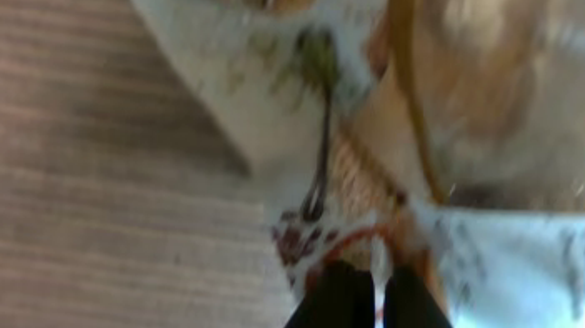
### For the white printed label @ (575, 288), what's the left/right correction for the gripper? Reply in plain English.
Measured left/right from the fingertips, the white printed label @ (575, 288) sits 39 mm right.

